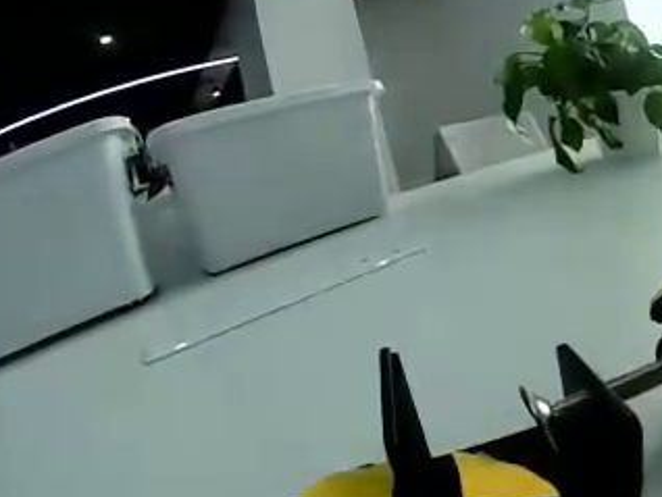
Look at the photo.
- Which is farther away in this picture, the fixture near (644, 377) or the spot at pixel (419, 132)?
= spot at pixel (419, 132)
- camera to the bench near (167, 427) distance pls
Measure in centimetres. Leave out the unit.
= 22.8
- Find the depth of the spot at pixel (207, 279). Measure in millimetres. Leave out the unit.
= 682
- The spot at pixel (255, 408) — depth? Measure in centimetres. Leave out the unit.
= 22.4
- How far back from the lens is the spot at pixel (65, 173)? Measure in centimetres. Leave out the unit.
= 54.9
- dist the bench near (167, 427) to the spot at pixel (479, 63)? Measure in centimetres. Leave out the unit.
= 335.1
